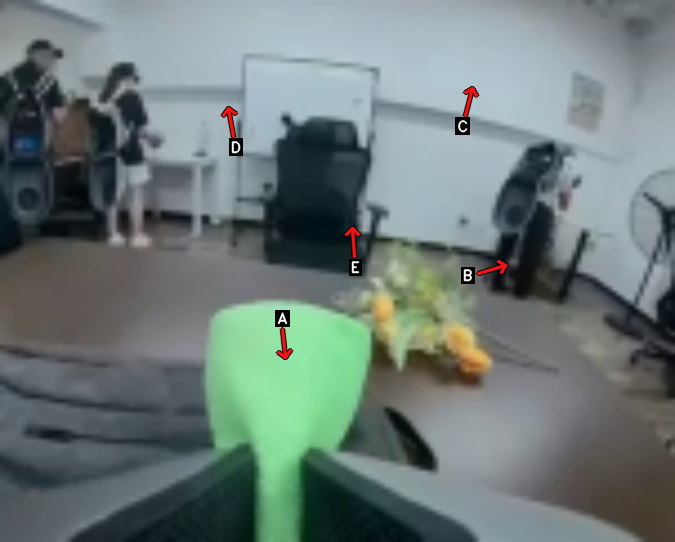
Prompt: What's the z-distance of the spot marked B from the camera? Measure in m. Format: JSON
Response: {"answer_m": 2.83}

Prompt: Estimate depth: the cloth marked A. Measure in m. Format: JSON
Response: {"answer_m": 0.10}

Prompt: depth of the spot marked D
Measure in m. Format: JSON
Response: {"answer_m": 3.04}

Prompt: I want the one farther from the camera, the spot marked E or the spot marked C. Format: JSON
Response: {"answer": "spot marked C"}

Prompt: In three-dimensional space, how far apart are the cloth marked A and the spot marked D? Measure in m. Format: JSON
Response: {"answer_m": 3.55}

